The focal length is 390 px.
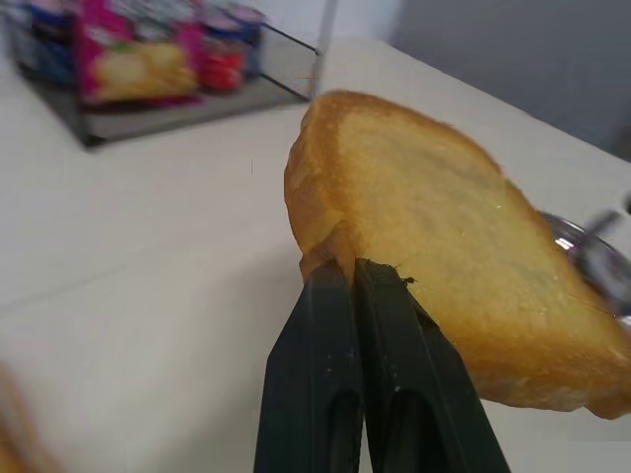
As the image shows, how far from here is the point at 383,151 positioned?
0.507 feet

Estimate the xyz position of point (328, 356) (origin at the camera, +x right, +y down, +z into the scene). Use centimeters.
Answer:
(0.2, 1.9, 6.3)

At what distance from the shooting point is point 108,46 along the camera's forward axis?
0.359 metres

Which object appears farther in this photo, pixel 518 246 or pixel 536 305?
pixel 518 246

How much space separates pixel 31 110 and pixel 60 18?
0.094 m

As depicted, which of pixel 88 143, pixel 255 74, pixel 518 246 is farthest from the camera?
pixel 255 74

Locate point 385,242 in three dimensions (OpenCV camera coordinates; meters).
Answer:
(0.021, 0.001, 0.118)

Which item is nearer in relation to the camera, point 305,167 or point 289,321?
point 289,321

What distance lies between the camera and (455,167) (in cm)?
17.6

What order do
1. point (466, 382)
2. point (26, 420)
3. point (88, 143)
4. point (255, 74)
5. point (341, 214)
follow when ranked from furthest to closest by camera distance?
point (255, 74), point (88, 143), point (26, 420), point (341, 214), point (466, 382)

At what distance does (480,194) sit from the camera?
0.168 meters

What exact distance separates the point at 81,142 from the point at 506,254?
37.8cm

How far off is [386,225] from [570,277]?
0.288 ft

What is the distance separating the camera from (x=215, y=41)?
0.457m

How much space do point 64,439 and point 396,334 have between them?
192mm

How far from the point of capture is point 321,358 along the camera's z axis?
6.2cm

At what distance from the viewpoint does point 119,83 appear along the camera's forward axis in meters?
0.383

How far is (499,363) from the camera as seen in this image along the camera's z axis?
0.346 ft

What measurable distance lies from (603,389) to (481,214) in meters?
0.070

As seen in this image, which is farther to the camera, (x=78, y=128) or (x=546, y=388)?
(x=78, y=128)

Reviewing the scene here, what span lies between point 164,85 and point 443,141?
12.85 inches

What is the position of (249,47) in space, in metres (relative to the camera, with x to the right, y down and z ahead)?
(-0.079, -0.239, 0.490)

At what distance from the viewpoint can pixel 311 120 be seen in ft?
0.476
